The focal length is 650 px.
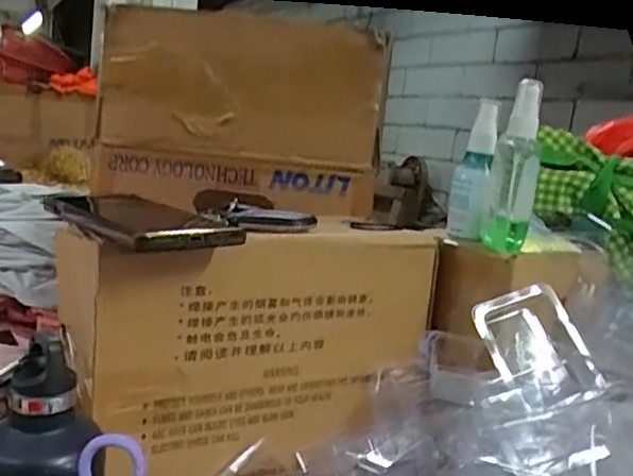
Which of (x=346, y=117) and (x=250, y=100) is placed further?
(x=346, y=117)

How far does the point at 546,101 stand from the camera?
66.79 inches

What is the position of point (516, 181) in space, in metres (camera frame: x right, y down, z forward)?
(0.168, -0.048, 0.546)

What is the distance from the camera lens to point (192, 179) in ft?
2.382

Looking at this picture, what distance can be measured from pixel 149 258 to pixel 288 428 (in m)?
0.187

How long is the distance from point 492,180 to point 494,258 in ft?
0.257

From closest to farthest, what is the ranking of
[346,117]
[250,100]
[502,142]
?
[502,142], [250,100], [346,117]

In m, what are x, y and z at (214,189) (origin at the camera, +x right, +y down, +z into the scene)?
(-0.117, -0.055, 0.740)

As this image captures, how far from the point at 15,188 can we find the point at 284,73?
0.325 metres

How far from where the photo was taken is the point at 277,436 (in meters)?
0.501

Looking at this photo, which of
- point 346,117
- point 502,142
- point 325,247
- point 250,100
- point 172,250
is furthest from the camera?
point 346,117

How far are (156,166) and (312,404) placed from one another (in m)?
0.336

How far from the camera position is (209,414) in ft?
1.544

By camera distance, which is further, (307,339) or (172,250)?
(307,339)

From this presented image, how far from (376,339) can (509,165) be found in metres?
0.182

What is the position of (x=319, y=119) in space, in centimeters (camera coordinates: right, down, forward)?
(0.3, -14.9, 81.7)

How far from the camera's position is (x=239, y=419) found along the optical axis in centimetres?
48.4

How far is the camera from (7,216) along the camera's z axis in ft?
1.783

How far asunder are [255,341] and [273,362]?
0.025 meters

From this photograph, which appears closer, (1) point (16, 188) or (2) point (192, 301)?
(2) point (192, 301)

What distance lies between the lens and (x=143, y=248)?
39.3 cm

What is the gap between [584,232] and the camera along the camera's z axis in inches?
24.24

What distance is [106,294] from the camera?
1.339ft
